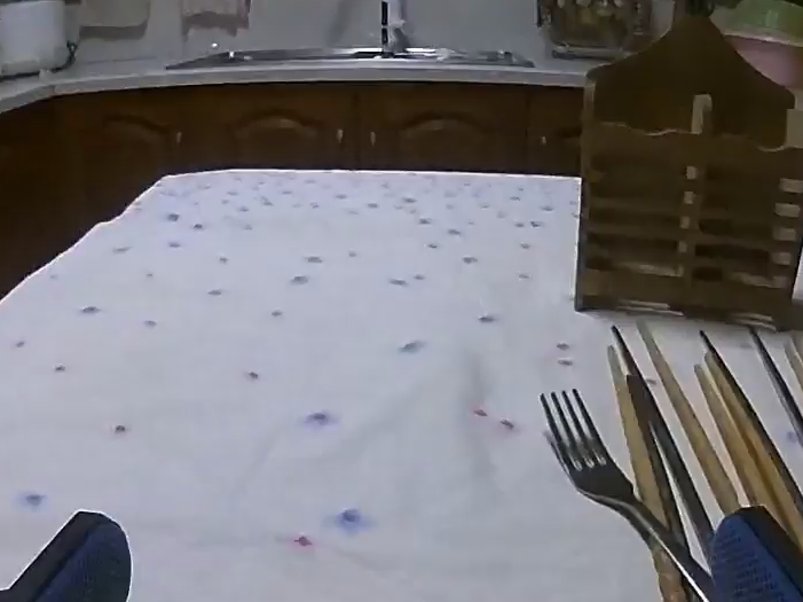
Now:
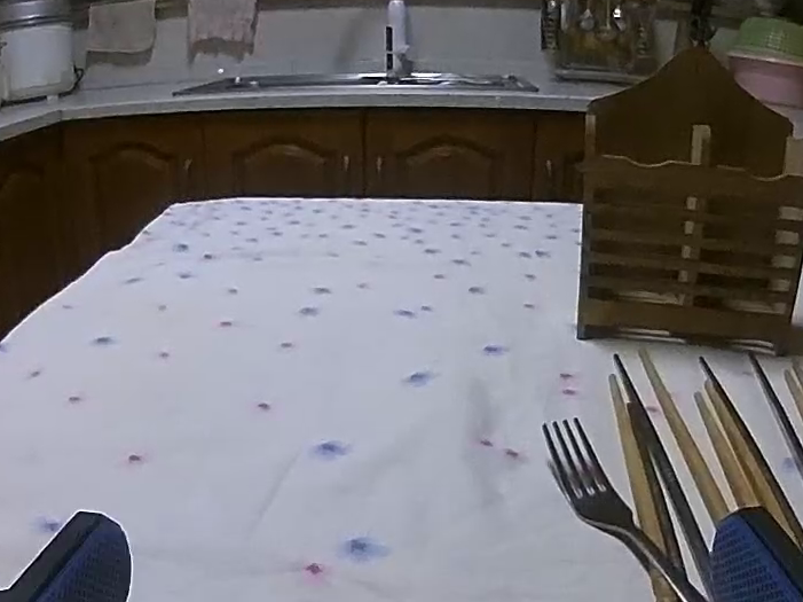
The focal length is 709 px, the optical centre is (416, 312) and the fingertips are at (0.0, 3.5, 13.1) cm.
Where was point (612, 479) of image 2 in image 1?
[611, 451]
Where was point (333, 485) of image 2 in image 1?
[322, 455]
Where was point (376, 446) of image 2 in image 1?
[366, 416]
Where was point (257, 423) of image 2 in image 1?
[245, 392]
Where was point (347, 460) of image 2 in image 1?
[337, 430]
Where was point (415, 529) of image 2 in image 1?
[406, 500]
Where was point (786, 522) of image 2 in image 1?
[787, 508]
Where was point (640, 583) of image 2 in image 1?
[641, 556]
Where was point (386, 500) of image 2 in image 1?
[377, 470]
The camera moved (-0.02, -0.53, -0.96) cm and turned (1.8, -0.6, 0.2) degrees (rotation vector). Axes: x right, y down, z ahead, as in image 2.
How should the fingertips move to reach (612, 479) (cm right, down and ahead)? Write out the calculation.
In image 1: (611, 451)
Lens distortion: small
With the camera's turn undone = (611, 451) rotated by (-1.8, 0.6, -0.2) degrees = (621, 474)
Parallax in x = 621 - 612 = 9 px, too small to triangulate
Depth by eye: about 30.1 cm
Right of the camera: about 8.7 cm
Down from the camera: about 7.4 cm
From the fingertips = (right, down, depth) - fingertips = (8.7, 7.4, 30.1) - (0.0, 3.5, 13.1) = (8.7, 3.9, 17.0) cm
Is that point where the fingertips would close? no
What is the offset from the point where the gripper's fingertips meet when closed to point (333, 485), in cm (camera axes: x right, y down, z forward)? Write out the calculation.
In image 1: (322, 455)
Lens distortion: small
With the camera's turn undone = (322, 455) rotated by (-1.8, 0.6, -0.2) degrees = (329, 478)
Parallax in y = 478 - 485 = -7 px, too small to triangulate
Depth by eye: about 29.7 cm
Right of the camera: about -3.5 cm
Down from the camera: about 7.4 cm
From the fingertips = (right, down, depth) - fingertips = (-3.5, 7.4, 29.7) - (0.0, 3.5, 13.1) = (-3.5, 3.9, 16.6) cm
Is that point where the fingertips would close? no
